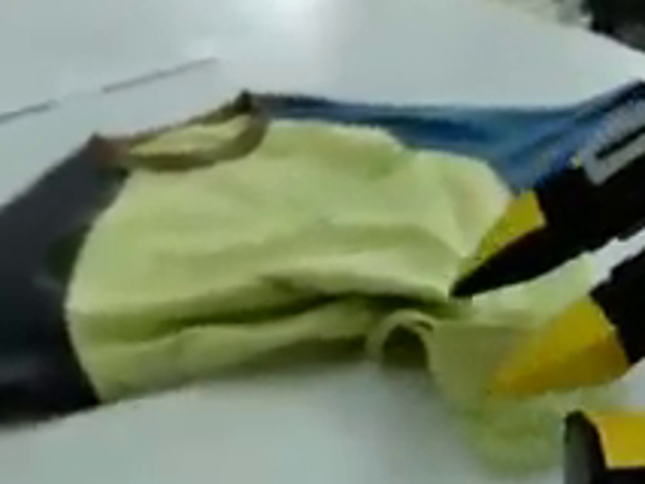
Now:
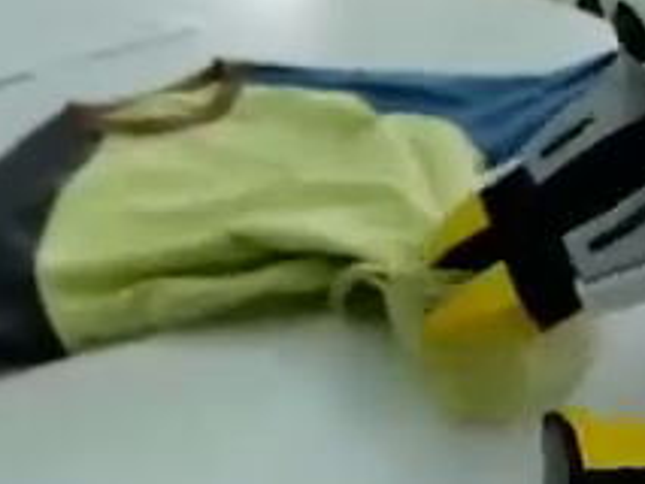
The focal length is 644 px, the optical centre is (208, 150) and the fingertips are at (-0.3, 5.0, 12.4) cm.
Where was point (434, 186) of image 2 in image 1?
[464, 225]
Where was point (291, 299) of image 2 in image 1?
[329, 346]
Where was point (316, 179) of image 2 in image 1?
[348, 220]
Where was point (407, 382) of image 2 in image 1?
[444, 433]
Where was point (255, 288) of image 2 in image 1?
[292, 335]
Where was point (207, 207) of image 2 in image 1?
[239, 249]
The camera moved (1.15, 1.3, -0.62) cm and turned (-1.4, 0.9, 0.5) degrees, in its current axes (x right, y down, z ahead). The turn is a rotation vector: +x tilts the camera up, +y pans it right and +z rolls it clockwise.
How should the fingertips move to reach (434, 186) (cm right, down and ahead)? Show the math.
Match in image 1: (464, 225)
Lens distortion: too large to triangulate
Estimated depth ~ 34.5 cm
Right of the camera ~ 12.7 cm
Down from the camera ~ 2.0 cm
From the fingertips = (right, down, depth) - fingertips = (12.7, 2.0, 34.5) - (-0.3, 5.0, 12.4) = (13.0, -3.0, 22.1) cm
Between the fingers? no
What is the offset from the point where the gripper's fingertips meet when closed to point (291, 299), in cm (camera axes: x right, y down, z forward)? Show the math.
Match in image 1: (329, 346)
Lens distortion: too large to triangulate
Estimated depth ~ 29.0 cm
Right of the camera ~ 3.9 cm
Down from the camera ~ 6.9 cm
From the fingertips = (right, down, depth) - fingertips = (3.9, 6.9, 29.0) - (-0.3, 5.0, 12.4) = (4.2, 1.9, 16.6) cm
Between the fingers? no
